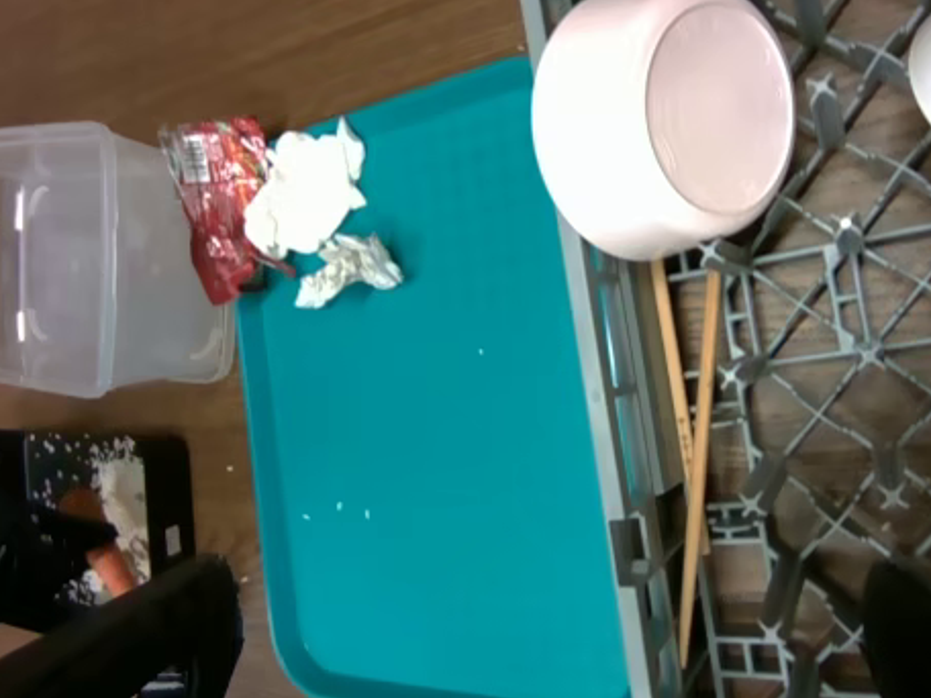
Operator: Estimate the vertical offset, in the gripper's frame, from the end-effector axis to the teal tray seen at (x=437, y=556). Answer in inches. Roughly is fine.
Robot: Down 9 in.
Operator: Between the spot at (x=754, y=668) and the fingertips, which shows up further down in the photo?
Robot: The spot at (x=754, y=668).
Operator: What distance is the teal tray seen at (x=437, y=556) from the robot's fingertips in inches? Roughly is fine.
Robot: Approximately 15 in.
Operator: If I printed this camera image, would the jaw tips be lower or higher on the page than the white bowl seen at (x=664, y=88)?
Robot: Lower.
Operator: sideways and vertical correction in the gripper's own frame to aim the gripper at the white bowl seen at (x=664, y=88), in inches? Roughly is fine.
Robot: Right 2 in and up 2 in.
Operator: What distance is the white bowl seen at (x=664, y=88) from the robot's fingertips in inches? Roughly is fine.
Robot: Approximately 8 in.
